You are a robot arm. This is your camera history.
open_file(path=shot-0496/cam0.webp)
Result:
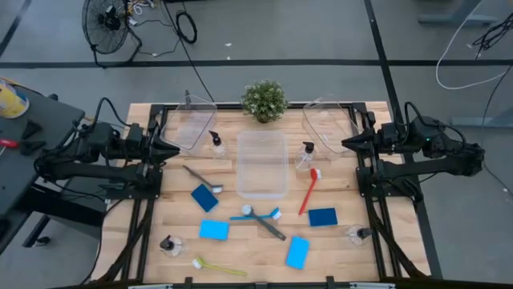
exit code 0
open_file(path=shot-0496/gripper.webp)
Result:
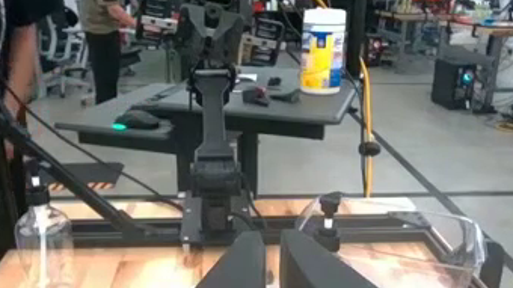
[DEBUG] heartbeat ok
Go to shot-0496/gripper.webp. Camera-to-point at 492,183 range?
~10.9 ft

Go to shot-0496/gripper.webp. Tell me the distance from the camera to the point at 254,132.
~3.8 ft

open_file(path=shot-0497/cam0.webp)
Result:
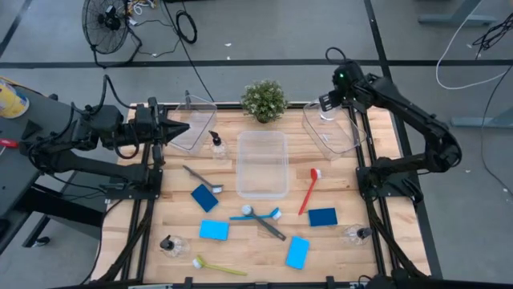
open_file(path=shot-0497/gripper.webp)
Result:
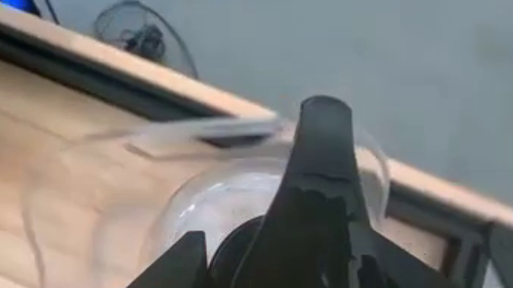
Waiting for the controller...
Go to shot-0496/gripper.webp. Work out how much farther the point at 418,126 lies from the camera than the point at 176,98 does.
~10.5 ft

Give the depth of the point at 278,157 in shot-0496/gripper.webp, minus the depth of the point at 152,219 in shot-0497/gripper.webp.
11.4 ft

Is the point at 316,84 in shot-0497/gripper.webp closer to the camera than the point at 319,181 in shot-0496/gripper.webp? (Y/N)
Y

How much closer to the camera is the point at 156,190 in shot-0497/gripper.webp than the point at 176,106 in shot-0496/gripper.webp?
3.1 ft

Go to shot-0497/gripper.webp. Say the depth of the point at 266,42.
~4.4 ft

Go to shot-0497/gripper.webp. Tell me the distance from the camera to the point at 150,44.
~4.1 ft

